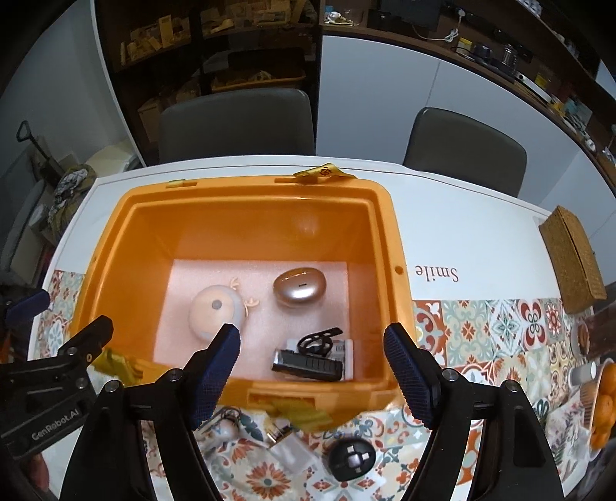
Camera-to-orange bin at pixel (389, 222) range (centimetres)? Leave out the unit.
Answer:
19.1
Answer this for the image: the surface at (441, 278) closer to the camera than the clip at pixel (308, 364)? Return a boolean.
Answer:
false
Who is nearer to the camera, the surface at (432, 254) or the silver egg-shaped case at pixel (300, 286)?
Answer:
silver egg-shaped case at pixel (300, 286)
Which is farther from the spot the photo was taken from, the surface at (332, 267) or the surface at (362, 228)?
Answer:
surface at (332, 267)
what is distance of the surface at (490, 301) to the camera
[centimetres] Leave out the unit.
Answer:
31.3
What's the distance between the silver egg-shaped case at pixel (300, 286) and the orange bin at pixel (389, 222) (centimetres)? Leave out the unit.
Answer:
12.8
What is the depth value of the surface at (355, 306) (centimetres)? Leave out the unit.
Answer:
26.8
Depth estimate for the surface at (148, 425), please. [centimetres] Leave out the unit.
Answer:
20.8
